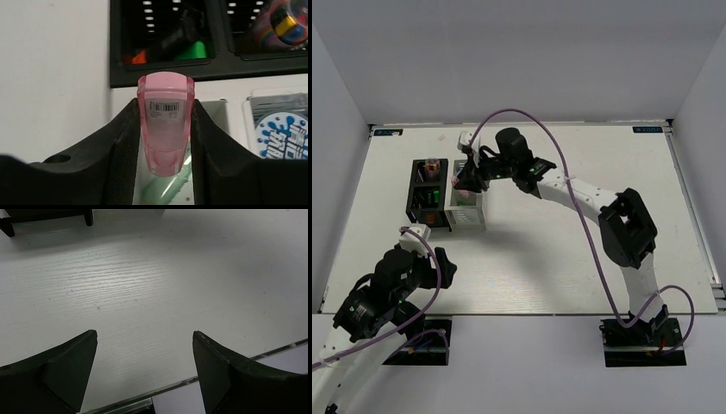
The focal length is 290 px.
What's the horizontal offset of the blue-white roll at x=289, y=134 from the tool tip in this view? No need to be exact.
right: 10 cm
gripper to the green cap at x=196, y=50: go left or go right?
right
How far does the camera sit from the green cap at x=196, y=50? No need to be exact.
~25 cm
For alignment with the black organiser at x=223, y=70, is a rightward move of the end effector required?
yes
